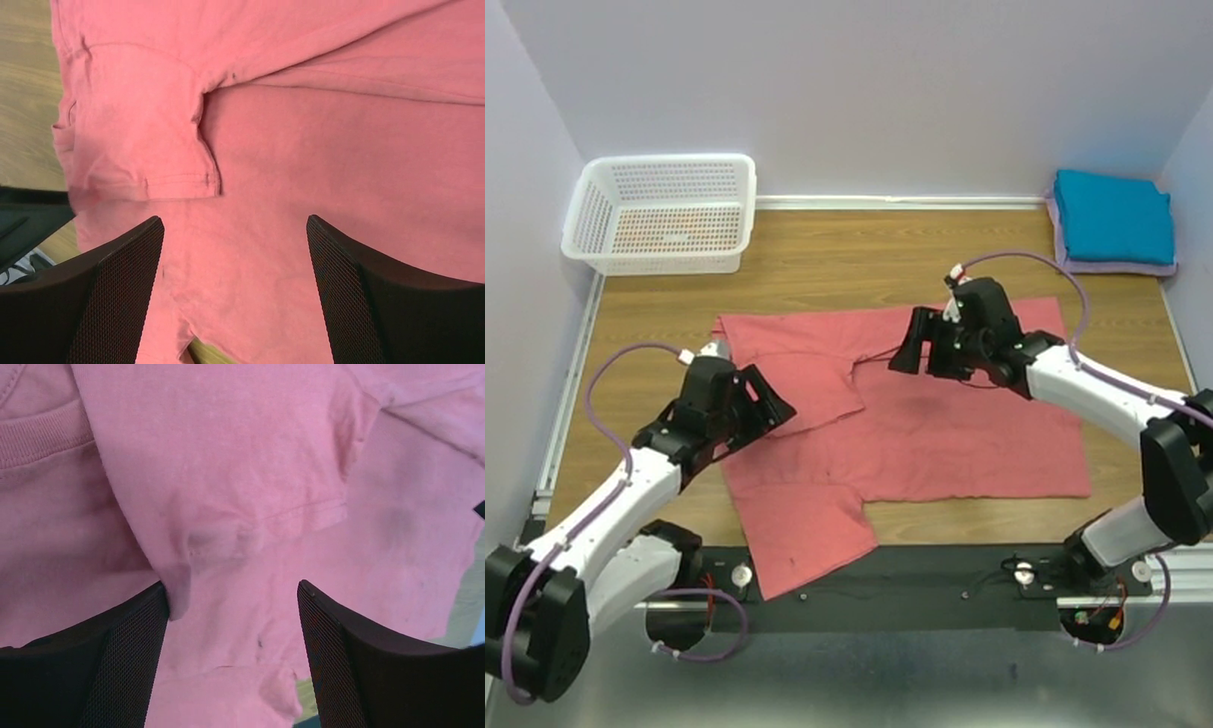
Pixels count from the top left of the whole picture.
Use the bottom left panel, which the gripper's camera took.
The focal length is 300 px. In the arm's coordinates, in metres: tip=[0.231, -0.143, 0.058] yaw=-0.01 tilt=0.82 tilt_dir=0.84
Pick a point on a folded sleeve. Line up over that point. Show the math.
Folded sleeve: pixel (227, 479)
Going straight down, the gripper lands at: (192, 558)
Offset right in the image ≈ 0.027 m
Offset up in the image ≈ 0.047 m
Image right, in the arm's axes = (cos(yaw), sin(yaw)) = (cos(-0.01), sin(-0.01)) = (1.000, -0.010)
Image up, in the arm's axes = (-sin(yaw), cos(yaw)) = (0.010, 1.000)
Move = offset right * image right + offset up * image up = 0.027 * (1.000, -0.010) + 0.047 * (0.010, 1.000) = (0.027, 0.047) m
Goal = tip + move = (0.231, -0.143) + (0.027, 0.047) = (0.258, -0.096) m
Length of the move = sqrt(0.027^2 + 0.047^2) = 0.054 m
Already lined up (within 0.02 m)? 0.054 >= 0.02, so no
